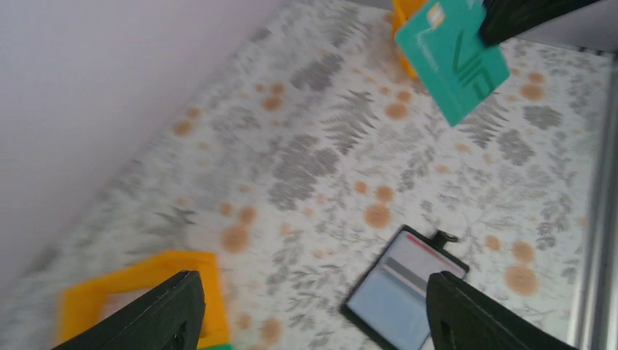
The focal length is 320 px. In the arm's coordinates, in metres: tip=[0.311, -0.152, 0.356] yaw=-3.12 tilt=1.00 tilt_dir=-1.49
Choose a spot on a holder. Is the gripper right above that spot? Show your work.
Holder: at (404, 288)
Where the gripper would land: below the picture
Error right in the picture ≈ 0.083 m
Error up in the picture ≈ 0.071 m
Picture right, in the arm's axes = (cos(yaw), sin(yaw)) = (cos(-3.12), sin(-3.12)) = (-1.000, -0.022)
Picture up, in the arm's axes = (-sin(yaw), cos(yaw)) = (0.022, -1.000)
Move = error right · picture right + error up · picture up = 0.083 · (-1.000, -0.022) + 0.071 · (0.022, -1.000) = (-0.081, -0.073) m
Goal = tip + move = (0.311, -0.152) + (-0.081, -0.073) = (0.230, -0.225) m
Length of the move = √((-0.081)² + (-0.073)²) = 0.109 m
Lined up (within 0.02 m)? 0.109 ≥ 0.02, so no
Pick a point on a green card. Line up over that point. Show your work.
Green card: at (452, 59)
Where the gripper would land: below the picture
Error right in the picture ≈ 0.083 m
Error up in the picture ≈ 0.144 m
Picture right, in the arm's axes = (cos(yaw), sin(yaw)) = (cos(-3.12), sin(-3.12)) = (-1.000, -0.022)
Picture up, in the arm's axes = (-sin(yaw), cos(yaw)) = (0.022, -1.000)
Move = error right · picture right + error up · picture up = 0.083 · (-1.000, -0.022) + 0.144 · (0.022, -1.000) = (-0.080, -0.146) m
Goal = tip + move = (0.311, -0.152) + (-0.080, -0.146) = (0.231, -0.298) m
Length of the move = √((-0.080)² + (-0.146)²) = 0.166 m
Lined up before the move (within 0.02 m)? 0.166 ≥ 0.02, so no
